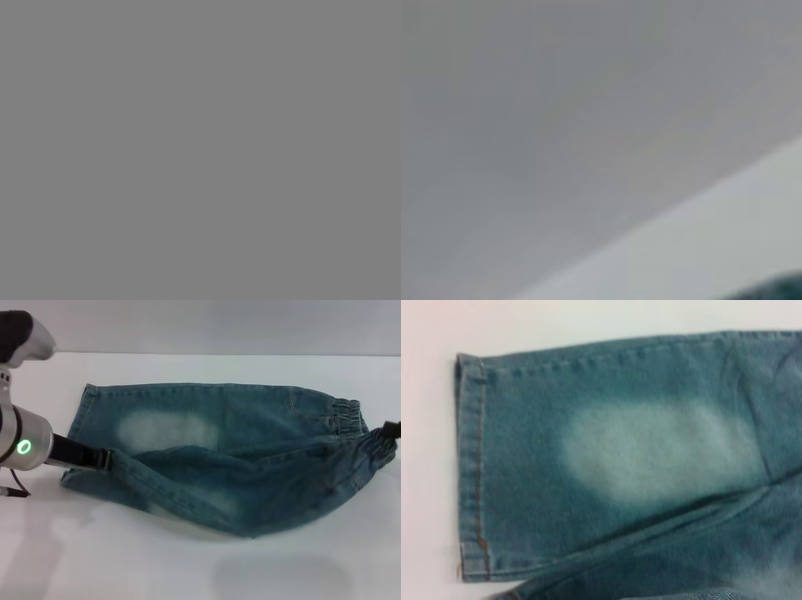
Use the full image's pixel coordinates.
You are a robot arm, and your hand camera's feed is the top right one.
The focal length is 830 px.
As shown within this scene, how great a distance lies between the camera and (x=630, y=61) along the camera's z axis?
41.8 cm

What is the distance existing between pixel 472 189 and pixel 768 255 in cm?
18.2

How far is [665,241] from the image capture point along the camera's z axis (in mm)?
486

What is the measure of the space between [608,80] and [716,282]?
12.0 cm

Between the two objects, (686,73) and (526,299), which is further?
(526,299)

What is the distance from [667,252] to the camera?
1.569 feet

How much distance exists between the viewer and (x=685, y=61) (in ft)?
1.37

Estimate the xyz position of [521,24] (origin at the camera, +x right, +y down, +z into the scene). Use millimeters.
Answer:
(-38, -60, 403)

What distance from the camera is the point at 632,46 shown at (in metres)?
0.41

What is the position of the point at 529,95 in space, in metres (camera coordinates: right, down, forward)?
(-0.037, -0.028, 0.438)

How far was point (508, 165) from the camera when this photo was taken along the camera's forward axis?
1.572ft

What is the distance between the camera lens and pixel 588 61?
41.9 cm

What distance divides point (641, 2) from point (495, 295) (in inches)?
10.53

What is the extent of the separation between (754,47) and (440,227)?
23.1 cm

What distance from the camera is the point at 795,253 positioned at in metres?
0.40

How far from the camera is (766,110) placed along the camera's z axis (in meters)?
0.44

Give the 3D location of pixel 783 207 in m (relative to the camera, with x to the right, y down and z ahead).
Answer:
(0.095, 0.030, 0.430)

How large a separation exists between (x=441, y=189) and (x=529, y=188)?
5.2cm

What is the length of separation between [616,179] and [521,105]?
0.254ft
